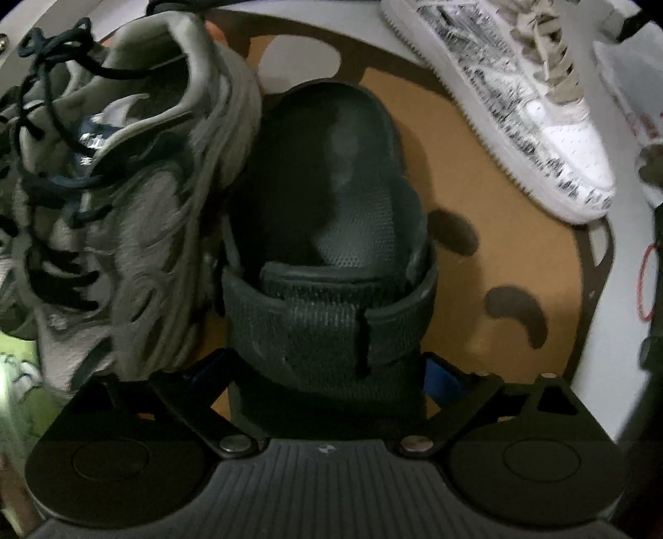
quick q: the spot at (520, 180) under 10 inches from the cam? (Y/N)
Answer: Y
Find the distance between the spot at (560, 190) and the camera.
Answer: ~6.6 inches
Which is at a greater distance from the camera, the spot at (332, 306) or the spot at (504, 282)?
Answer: the spot at (504, 282)
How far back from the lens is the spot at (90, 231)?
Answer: ~4.0 inches
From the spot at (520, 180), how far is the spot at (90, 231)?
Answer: ~10.6 inches
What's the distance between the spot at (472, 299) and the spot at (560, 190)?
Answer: ~4.2 inches
